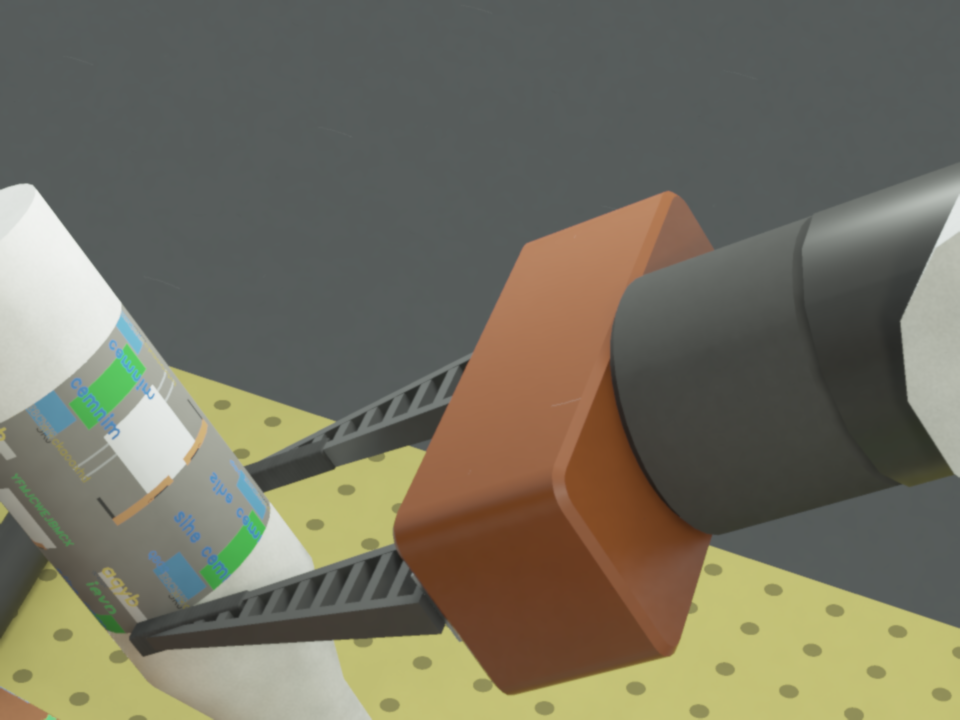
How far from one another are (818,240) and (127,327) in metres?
0.201

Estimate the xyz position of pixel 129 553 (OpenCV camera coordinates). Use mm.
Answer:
(-96, 53, 615)

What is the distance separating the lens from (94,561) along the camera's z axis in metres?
0.617

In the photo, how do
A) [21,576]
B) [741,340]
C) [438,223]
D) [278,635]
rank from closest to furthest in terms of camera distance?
[741,340] < [278,635] < [21,576] < [438,223]

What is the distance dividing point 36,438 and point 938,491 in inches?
59.12

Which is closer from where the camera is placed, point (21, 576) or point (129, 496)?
point (129, 496)

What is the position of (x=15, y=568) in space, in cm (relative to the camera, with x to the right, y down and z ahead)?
(-18.7, 8.4, 90.0)

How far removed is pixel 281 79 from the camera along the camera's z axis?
260.0cm

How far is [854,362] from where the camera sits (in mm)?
504

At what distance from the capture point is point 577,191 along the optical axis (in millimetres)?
2409

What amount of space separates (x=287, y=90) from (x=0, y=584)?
1.735 metres

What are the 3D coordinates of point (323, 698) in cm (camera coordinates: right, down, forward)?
(-4.6, 10.0, 65.9)

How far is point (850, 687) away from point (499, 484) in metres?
0.412

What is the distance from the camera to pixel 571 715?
87.5 cm

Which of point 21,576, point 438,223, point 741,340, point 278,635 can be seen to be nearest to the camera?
point 741,340

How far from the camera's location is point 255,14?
8.968ft

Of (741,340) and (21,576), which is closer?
(741,340)

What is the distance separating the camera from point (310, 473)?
658mm

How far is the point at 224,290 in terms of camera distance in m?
2.238

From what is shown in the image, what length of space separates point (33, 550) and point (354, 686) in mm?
145

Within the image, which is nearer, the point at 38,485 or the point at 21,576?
the point at 38,485

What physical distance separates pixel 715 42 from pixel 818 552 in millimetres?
947

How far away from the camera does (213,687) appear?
25.10 inches
